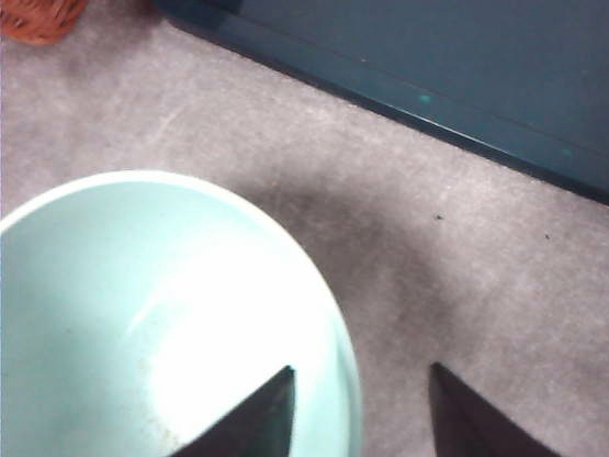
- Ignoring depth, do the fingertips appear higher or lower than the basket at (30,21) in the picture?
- In the picture, the fingertips appear lower than the basket at (30,21).
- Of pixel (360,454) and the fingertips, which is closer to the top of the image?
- The fingertips are closer to the top edge than pixel (360,454).
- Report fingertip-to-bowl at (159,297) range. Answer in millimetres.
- 81 millimeters in a straight line.
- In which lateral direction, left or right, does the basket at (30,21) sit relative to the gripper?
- Left.
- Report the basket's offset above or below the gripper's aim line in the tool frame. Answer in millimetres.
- Go 90 millimeters up.
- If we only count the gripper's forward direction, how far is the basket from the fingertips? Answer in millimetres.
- Around 100 millimeters to go.
